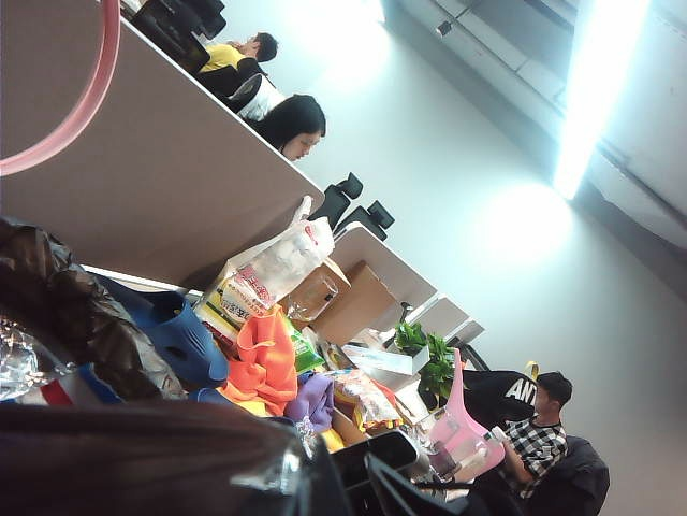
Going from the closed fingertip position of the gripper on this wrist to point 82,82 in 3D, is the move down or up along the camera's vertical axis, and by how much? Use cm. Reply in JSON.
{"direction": "up", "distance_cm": 22.4}

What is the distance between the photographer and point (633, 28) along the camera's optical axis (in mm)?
2636

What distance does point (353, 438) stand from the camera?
98.3 centimetres

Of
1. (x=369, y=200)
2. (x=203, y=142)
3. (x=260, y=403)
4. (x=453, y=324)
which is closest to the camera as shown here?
(x=203, y=142)

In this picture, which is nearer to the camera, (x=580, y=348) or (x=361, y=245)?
(x=361, y=245)

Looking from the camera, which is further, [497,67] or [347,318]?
[497,67]

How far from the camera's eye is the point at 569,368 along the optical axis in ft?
14.827

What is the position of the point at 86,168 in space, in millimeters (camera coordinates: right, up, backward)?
(-327, 112, -602)

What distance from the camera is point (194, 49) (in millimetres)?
2904

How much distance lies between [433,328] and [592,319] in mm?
2333

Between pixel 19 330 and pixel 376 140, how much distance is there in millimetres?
5195

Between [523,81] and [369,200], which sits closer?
[523,81]

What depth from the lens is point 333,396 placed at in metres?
1.019

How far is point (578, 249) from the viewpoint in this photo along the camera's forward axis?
4716mm

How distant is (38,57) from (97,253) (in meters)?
0.332

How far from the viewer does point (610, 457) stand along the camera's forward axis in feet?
14.158

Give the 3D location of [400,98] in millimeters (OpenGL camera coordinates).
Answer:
(525, 1750, -5314)

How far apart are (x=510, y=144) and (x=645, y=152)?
1684mm

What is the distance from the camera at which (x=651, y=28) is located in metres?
2.527

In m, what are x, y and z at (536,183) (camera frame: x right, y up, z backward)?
(1.843, 0.763, -4.912)

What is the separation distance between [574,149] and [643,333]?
5.883ft

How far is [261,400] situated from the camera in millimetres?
888

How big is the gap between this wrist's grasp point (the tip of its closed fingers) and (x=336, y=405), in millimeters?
966

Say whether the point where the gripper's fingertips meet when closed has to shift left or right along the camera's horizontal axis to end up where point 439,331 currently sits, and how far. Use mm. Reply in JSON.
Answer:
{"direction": "right", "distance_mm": 580}

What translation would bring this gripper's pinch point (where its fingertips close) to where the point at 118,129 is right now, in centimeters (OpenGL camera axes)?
(-27.1, 19.3, -49.2)

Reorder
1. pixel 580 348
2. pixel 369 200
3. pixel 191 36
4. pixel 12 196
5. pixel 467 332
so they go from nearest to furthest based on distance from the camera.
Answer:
pixel 12 196
pixel 191 36
pixel 467 332
pixel 580 348
pixel 369 200

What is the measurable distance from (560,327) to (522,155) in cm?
176.0
